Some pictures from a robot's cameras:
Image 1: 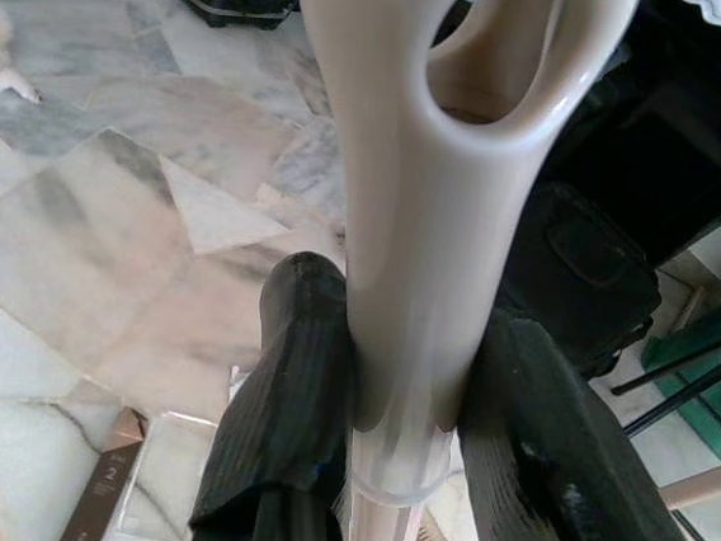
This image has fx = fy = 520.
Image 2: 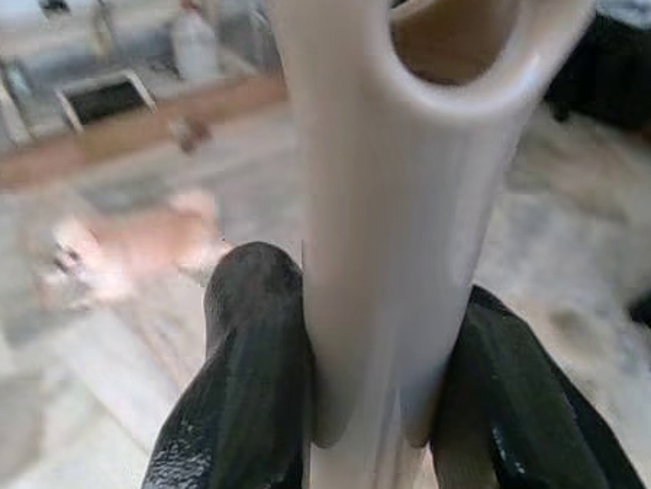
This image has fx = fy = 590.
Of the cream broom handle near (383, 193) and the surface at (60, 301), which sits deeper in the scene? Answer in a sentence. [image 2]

Between the cream broom handle near (383, 193) and the surface at (60, 301), the one lying at greater depth is the surface at (60, 301).

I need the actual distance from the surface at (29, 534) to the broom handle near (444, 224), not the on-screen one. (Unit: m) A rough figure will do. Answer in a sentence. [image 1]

Going straight from the surface at (29, 534) to the broom handle near (444, 224) covers 0.76 m.

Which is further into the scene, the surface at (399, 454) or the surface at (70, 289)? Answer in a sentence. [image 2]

Given the surface at (399, 454) and the surface at (70, 289), the farther one from the lens is the surface at (70, 289).

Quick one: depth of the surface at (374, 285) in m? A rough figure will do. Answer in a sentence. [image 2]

The distance between the lens and the surface at (374, 285) is 0.07 m.

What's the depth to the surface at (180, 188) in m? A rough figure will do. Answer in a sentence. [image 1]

The camera is separated from the surface at (180, 188) by 1.00 m.

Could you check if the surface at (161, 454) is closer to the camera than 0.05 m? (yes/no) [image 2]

no

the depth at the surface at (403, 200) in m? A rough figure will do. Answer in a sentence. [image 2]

The photo places the surface at (403, 200) at a depth of 0.06 m.

